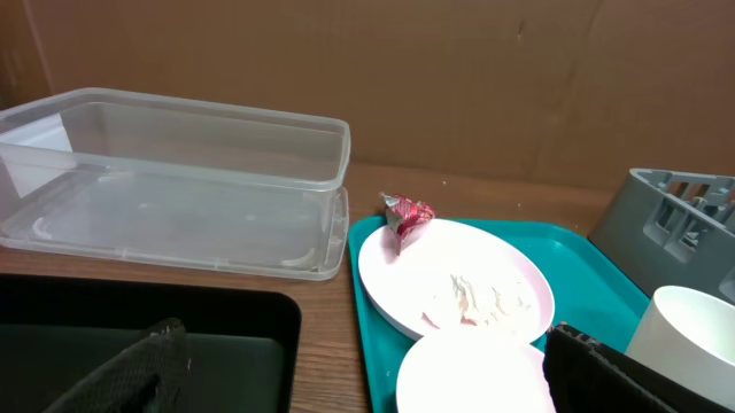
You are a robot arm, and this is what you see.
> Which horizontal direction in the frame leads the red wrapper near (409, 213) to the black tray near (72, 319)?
Left.
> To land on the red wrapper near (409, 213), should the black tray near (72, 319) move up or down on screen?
Up.
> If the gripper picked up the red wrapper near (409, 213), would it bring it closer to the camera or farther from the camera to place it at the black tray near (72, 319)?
Closer.
